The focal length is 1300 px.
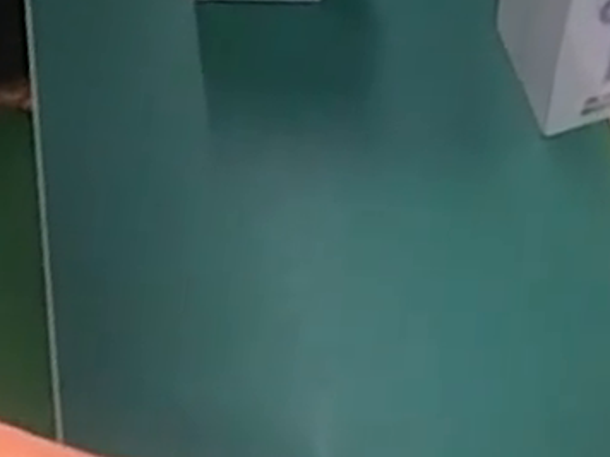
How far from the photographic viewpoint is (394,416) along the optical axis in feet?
2.59

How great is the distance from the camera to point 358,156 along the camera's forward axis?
78.4 centimetres

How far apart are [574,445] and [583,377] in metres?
0.04

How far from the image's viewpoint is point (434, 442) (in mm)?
778

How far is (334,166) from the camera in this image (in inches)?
31.19

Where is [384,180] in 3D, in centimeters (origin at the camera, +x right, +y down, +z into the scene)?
(4.8, -2.9, 77.9)

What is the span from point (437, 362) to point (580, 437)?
0.316 feet

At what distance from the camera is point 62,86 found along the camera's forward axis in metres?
0.92

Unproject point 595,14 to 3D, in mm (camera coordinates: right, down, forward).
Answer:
(128, -95, 562)

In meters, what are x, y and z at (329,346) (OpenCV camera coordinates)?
(0.016, 0.072, 0.807)

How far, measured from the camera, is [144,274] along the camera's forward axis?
0.86 m

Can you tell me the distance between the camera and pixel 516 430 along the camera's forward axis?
75.7 centimetres

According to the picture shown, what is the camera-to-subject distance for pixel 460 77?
730 mm

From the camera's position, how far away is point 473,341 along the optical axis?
77.1 cm
